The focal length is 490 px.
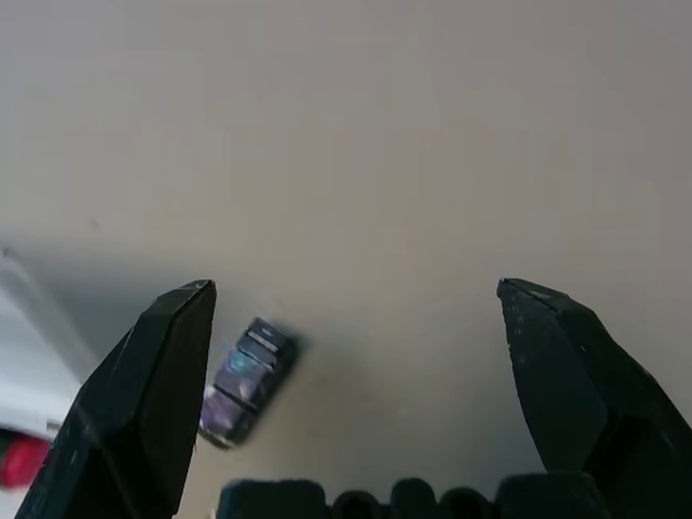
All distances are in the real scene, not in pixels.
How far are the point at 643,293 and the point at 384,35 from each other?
16.4 centimetres

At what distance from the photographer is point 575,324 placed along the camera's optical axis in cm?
9.7

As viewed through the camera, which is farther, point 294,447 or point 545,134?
point 545,134

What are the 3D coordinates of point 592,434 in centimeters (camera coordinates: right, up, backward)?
(4.1, -2.9, -8.2)

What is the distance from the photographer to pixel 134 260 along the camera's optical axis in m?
0.203

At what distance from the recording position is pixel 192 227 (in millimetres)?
207

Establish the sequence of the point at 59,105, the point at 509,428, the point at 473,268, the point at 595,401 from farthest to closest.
1. the point at 59,105
2. the point at 473,268
3. the point at 509,428
4. the point at 595,401

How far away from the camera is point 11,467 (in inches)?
5.98

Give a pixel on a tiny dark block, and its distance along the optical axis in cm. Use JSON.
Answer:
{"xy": [247, 379], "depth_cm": 16.4}

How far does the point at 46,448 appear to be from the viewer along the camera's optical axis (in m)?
0.160

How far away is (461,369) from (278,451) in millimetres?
68

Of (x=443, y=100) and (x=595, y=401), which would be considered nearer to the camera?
(x=595, y=401)

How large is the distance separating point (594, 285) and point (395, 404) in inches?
3.24

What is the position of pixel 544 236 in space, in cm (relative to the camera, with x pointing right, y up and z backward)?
(7.4, 0.9, -18.8)

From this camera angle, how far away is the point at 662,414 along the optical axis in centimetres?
7.7

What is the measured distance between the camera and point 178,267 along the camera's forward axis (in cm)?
20.0

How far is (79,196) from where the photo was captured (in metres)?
0.218

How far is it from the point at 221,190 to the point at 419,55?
4.47 inches
